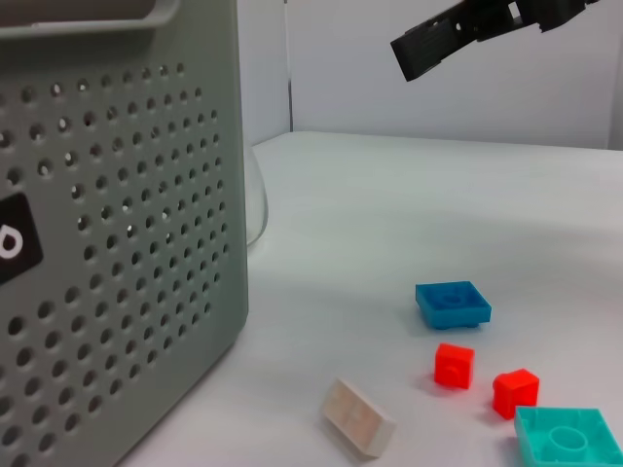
white block (x, y): [357, 418]
the spot at pixel [271, 255] camera depth: 42 cm
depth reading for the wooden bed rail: no wooden bed rail in this image
dist the spot at pixel [547, 136] to the spot at pixel [209, 281]: 58 cm
